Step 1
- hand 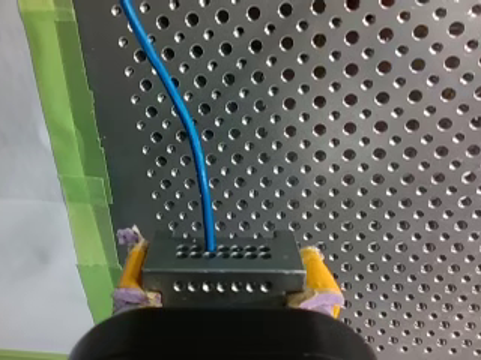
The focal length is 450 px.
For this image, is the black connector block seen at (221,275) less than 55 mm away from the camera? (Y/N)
N
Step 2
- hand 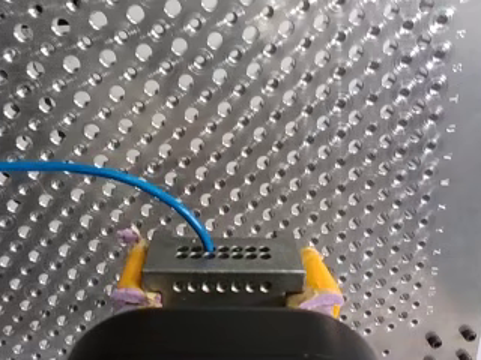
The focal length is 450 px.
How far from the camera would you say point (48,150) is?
267 mm
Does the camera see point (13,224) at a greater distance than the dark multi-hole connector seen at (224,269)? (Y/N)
Y
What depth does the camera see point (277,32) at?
257 mm
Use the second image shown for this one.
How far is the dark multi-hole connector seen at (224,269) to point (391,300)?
267 mm
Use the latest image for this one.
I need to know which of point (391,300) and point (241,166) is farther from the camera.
point (391,300)
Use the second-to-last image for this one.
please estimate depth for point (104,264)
405 mm
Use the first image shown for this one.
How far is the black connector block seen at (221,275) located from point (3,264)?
384 mm
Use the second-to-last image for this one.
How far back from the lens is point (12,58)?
325 mm
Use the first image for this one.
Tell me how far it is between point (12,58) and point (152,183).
136 mm
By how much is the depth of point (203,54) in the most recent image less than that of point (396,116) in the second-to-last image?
54 mm
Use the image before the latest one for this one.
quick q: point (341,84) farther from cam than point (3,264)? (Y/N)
N
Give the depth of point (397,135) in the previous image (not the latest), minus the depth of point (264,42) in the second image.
60 mm
